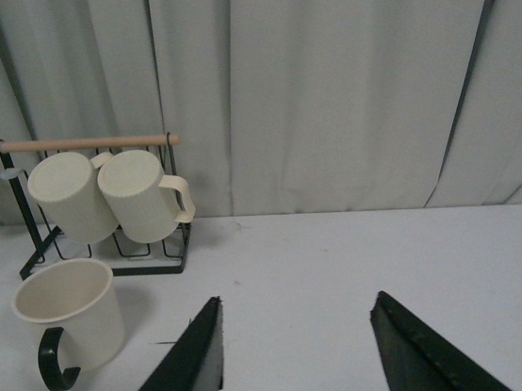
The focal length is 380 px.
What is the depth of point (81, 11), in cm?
45.3
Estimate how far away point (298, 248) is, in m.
0.566
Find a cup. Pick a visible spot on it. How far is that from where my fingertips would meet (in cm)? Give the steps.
Where the fingertips would meet: pixel (279, 301), depth ≈ 10.0 cm
Cup: pixel (66, 301), depth ≈ 41.7 cm
Ahead = object depth - fingertip depth = 41.7 - 10.0 = 31.7 cm
Right of the fingertips ≈ -21.3 cm
Down from the fingertips ≈ 7.2 cm
Distance = √(ahead² + right² + down²) = √(31.7² + (-21.3)² + 7.2²) = 38.9 cm
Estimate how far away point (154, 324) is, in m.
0.440
